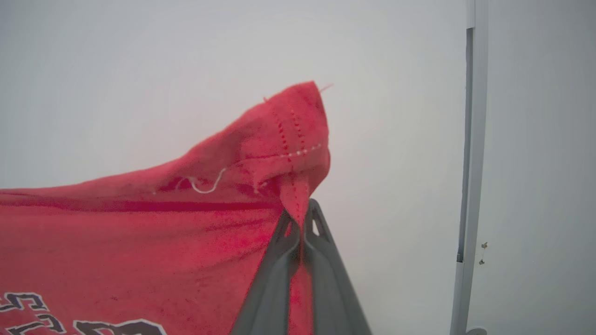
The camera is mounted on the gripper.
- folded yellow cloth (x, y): no folded yellow cloth visible
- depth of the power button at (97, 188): not found
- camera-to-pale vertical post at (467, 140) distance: 13.1 in
